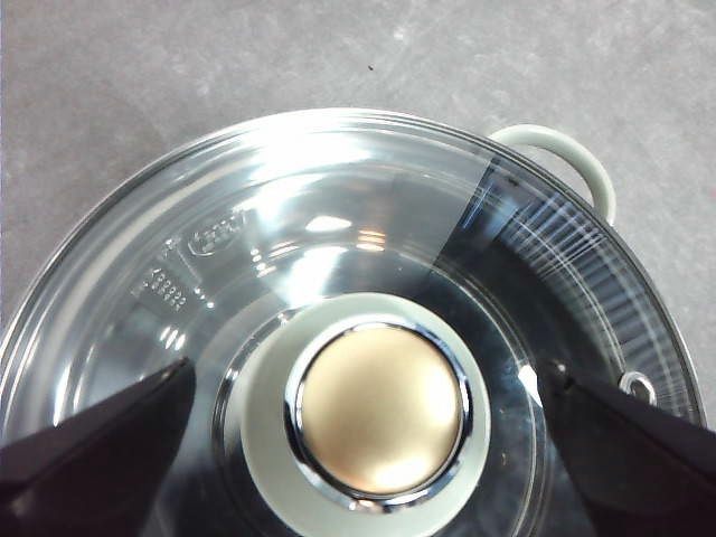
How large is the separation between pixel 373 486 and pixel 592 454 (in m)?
0.05

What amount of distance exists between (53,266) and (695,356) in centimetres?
37.1

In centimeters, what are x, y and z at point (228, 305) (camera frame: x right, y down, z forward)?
(-6.1, 1.6, 22.6)

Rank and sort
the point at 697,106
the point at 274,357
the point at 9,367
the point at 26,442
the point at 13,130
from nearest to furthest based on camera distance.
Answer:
1. the point at 26,442
2. the point at 274,357
3. the point at 9,367
4. the point at 13,130
5. the point at 697,106

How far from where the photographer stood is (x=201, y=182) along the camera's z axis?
197 mm

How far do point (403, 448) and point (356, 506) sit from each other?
0.059 ft

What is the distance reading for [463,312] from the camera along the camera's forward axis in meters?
0.26

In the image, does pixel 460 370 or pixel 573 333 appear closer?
pixel 460 370

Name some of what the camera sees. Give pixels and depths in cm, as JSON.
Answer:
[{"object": "knob", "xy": [375, 413], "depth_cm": 12.3}]

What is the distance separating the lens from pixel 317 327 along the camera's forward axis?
0.447 feet

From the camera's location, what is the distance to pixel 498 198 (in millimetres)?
220

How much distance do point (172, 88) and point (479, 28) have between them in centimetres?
24.0

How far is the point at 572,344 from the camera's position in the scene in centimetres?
22.0

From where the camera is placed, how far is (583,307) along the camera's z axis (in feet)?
0.70

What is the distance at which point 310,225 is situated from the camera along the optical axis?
0.23m

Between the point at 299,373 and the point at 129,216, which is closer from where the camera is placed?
the point at 299,373

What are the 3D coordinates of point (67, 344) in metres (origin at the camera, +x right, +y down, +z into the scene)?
(-0.104, 0.026, 0.177)

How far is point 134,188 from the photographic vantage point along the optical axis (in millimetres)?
191
